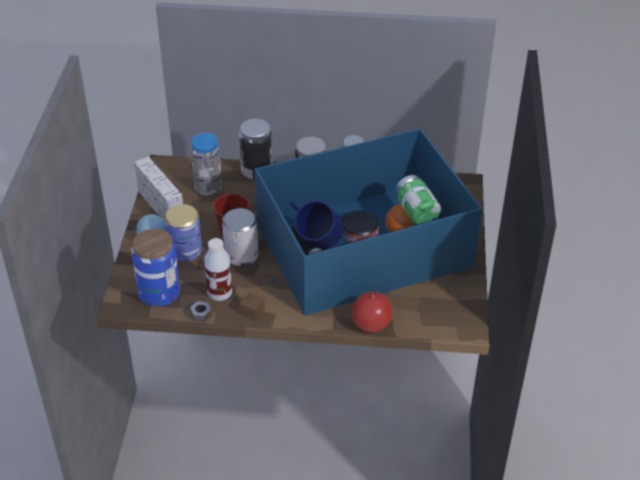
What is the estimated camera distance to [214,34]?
2.681 m

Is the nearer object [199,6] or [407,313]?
[407,313]

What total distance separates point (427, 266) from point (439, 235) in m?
0.086

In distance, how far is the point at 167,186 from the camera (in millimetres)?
2409

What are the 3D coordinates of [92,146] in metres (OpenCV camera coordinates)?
(-0.561, -0.230, 2.633)

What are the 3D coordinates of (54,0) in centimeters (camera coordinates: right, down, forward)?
(-123.6, -111.5, 497.7)

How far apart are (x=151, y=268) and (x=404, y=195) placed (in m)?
0.569

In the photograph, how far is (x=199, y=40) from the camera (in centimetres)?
269.7

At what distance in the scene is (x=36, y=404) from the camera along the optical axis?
3.250 m

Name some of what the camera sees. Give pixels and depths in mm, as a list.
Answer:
- can [359,226]: 2390 mm

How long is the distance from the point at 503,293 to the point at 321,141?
56.2 cm

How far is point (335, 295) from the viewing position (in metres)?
2.237

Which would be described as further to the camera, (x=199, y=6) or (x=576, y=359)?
(x=576, y=359)

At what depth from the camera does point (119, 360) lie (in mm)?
3047

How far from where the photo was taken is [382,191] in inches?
99.22

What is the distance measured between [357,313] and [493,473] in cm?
61.6

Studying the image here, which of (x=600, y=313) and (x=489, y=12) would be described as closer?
(x=600, y=313)

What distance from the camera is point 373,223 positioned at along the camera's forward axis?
94.41 inches
